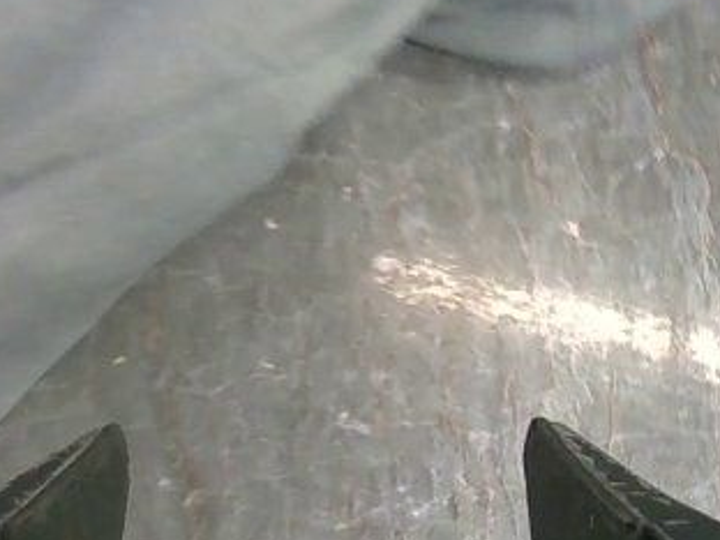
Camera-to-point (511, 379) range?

The depth is 11.1 inches.

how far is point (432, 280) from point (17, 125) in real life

roughly 5.1 inches

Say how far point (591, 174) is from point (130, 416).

Close to 6.5 inches.

